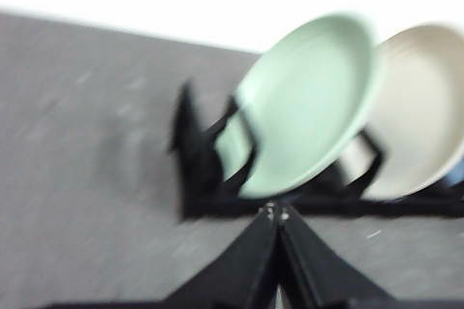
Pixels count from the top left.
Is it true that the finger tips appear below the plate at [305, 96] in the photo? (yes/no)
yes

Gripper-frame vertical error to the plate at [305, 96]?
5.4cm down

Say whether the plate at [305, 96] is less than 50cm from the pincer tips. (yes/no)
yes

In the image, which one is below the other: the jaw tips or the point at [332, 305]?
the point at [332, 305]

